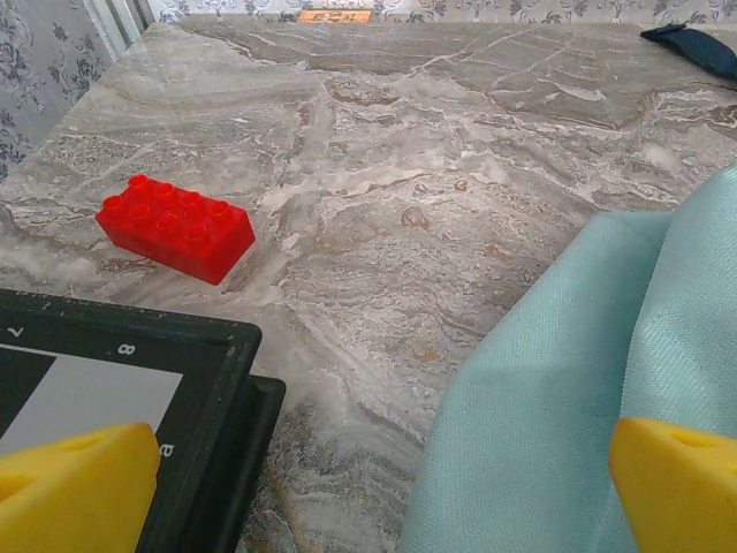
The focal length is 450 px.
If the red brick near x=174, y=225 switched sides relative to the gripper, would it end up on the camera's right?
yes
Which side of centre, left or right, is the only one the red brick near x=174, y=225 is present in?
left
